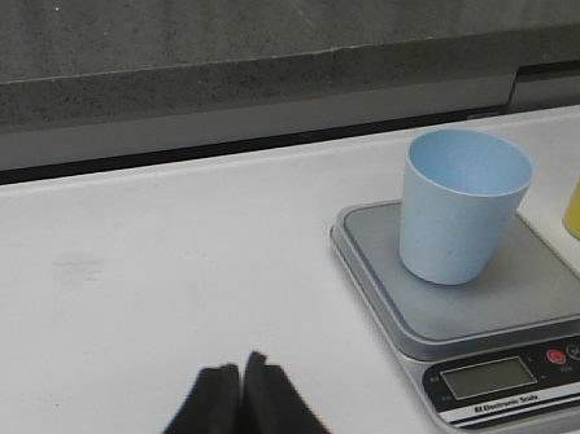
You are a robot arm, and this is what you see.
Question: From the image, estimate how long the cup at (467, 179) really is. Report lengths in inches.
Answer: 4.0 in.

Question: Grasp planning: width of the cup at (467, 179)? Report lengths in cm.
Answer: 6.5 cm.

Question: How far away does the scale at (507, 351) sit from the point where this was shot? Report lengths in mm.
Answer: 408 mm.

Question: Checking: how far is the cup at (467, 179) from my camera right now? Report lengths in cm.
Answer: 42.9 cm.

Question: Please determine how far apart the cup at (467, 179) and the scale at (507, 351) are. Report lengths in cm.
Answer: 11.6 cm.

